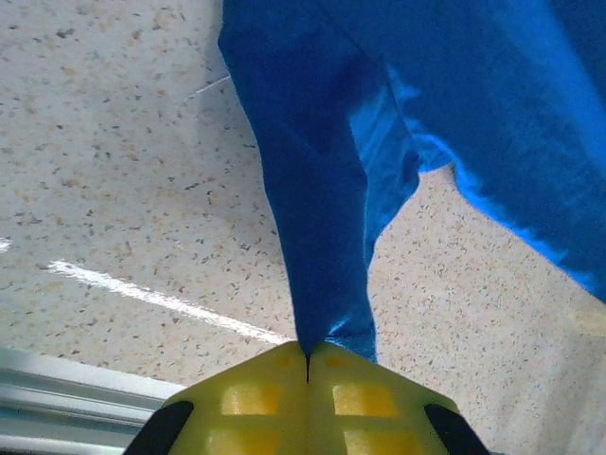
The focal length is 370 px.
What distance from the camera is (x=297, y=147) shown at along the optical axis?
0.517ft

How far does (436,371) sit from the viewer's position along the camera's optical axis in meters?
0.295

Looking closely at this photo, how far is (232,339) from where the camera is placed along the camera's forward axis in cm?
21.2

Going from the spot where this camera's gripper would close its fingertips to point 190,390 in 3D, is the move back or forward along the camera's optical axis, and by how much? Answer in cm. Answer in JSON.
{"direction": "back", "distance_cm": 2.5}

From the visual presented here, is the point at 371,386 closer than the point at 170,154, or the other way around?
the point at 371,386

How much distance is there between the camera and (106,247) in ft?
0.563

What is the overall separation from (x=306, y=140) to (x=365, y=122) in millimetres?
49

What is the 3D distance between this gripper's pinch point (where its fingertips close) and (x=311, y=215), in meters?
0.058

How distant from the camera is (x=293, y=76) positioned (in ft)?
0.580

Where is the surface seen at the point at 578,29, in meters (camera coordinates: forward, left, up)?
(0.245, -0.185, 0.132)

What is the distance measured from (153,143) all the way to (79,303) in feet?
0.275

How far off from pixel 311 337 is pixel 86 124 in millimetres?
132

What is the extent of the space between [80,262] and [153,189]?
0.154 ft

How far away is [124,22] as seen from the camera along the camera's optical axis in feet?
0.493

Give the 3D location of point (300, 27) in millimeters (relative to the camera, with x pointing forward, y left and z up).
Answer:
(176, 1, 96)

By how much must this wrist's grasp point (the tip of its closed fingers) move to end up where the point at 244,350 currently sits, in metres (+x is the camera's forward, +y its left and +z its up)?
(0.124, 0.036, -0.038)

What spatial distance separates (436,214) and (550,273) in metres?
0.155

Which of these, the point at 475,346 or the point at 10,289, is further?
the point at 475,346

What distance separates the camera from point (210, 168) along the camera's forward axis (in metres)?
0.181

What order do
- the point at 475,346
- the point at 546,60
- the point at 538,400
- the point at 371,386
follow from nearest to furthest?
the point at 371,386, the point at 546,60, the point at 475,346, the point at 538,400

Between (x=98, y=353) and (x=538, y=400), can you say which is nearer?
(x=98, y=353)

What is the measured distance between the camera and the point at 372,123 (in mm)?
202

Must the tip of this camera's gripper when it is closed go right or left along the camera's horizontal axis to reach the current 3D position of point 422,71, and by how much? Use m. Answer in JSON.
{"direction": "right", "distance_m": 0.067}

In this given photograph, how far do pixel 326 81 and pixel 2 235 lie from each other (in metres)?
0.161

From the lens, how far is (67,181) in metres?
0.158

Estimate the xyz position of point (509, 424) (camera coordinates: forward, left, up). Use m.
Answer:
(0.365, -0.207, -0.197)

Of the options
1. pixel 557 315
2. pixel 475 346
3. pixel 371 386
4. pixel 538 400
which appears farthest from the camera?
pixel 538 400
